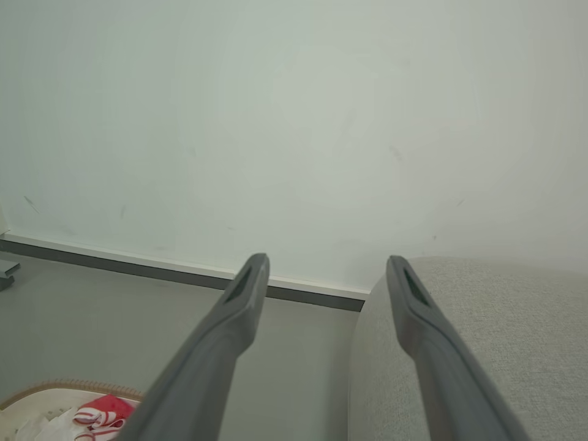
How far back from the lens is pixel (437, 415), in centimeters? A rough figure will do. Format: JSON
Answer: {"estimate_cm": 6}
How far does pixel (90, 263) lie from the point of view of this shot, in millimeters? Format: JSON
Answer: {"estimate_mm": 888}
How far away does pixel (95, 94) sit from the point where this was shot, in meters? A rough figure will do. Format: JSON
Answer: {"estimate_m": 0.69}
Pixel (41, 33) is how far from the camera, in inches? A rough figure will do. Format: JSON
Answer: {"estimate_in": 26}
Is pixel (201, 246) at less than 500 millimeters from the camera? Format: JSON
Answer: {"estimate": false}
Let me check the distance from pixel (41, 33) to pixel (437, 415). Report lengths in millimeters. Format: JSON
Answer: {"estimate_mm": 905}
